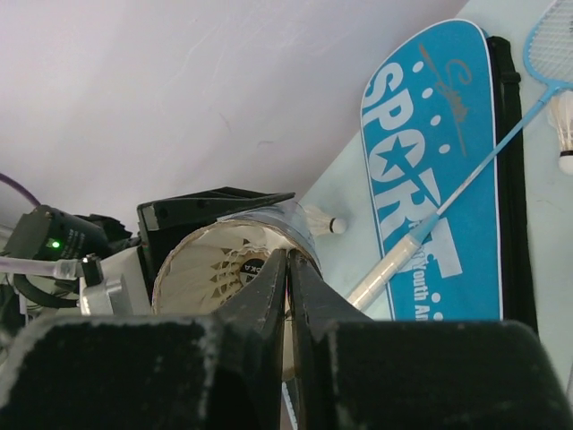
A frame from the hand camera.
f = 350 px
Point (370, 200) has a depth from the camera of 23.6 inches.
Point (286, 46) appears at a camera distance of 25.0 inches.
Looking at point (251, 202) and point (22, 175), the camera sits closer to point (251, 202).
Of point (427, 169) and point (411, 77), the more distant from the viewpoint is point (411, 77).
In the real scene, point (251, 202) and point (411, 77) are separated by 18.7 inches, point to point.
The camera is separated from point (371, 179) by 23.6 inches.
